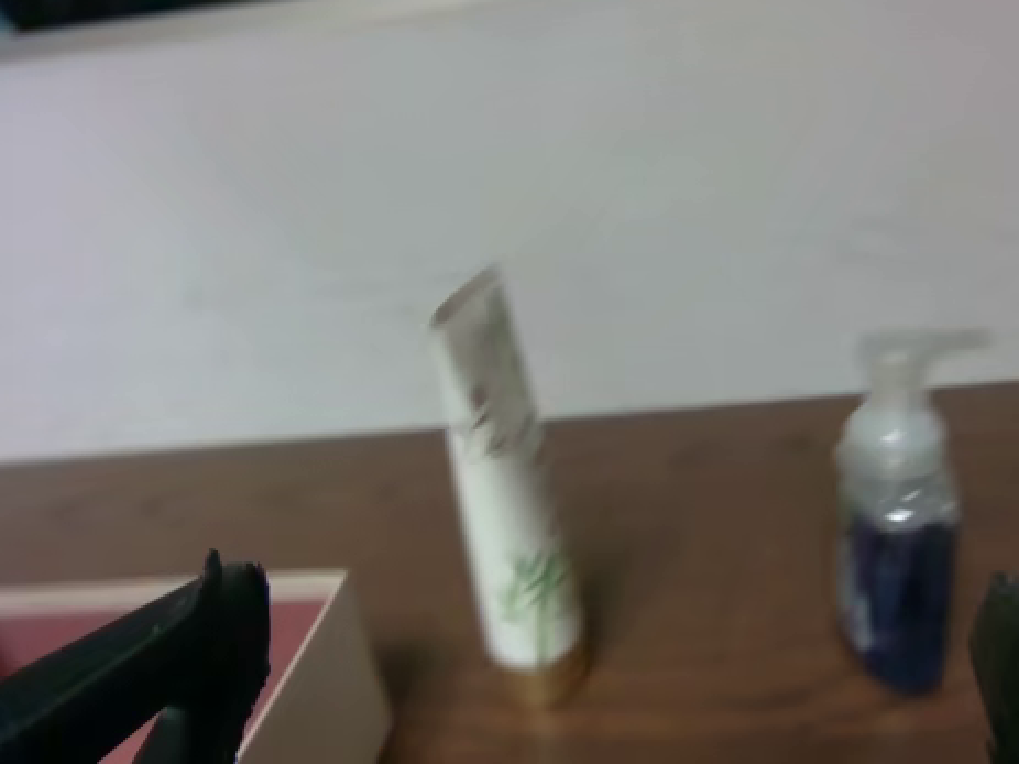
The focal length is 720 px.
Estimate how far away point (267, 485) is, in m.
0.599
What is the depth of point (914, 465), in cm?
30.4
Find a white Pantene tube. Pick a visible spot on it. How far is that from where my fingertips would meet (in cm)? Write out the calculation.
Where the fingertips would meet: at (616, 626), depth ~ 9.5 cm
White Pantene tube: at (524, 586), depth ~ 32.9 cm
Forward = object depth - fingertip depth = 32.9 - 9.5 = 23.4 cm
Right of the fingertips ~ -4.3 cm
Down from the fingertips ~ 6.8 cm
Distance = sqrt(forward**2 + right**2 + down**2) = sqrt(23.4**2 + (-4.3)**2 + 6.8**2) = 24.7 cm
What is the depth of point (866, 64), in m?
0.535
